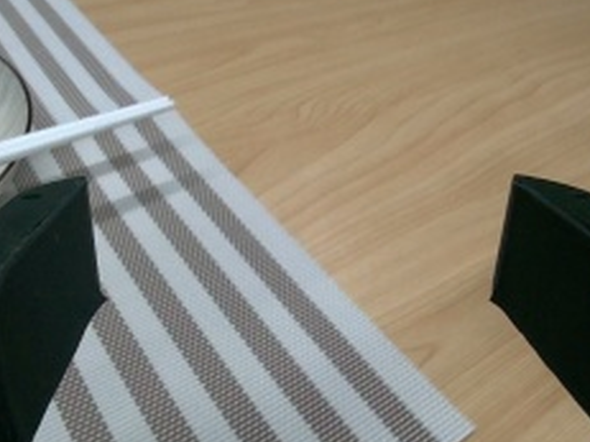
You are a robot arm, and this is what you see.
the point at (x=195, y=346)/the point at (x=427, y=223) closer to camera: The point at (x=195, y=346).
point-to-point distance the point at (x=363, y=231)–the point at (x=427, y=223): 3.4 cm.
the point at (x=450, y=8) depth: 46.5 cm.
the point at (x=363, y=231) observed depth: 26.1 cm.
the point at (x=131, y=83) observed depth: 32.3 cm.
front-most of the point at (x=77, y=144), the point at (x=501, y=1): The point at (x=77, y=144).
